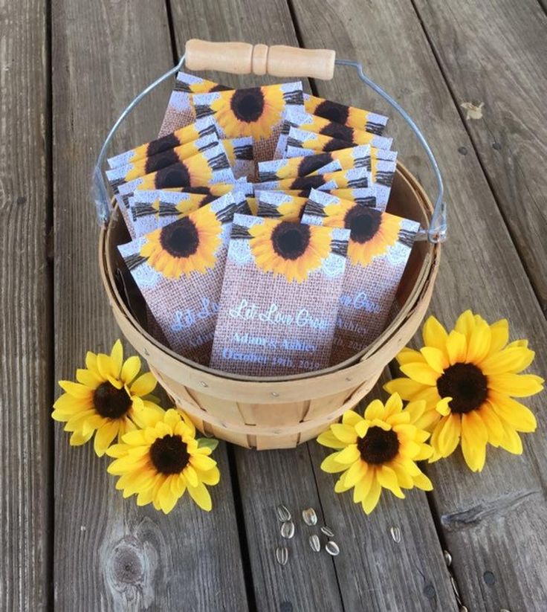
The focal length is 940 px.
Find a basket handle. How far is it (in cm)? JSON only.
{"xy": [280, 68], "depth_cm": 59.7}
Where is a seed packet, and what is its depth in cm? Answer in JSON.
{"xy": [364, 267], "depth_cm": 61.7}
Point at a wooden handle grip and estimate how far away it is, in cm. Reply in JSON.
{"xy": [260, 59], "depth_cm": 59.8}
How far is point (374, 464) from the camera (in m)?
0.667
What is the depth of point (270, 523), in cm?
69.2
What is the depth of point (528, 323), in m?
0.772
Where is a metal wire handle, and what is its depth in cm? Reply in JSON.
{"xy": [438, 207], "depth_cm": 58.9}
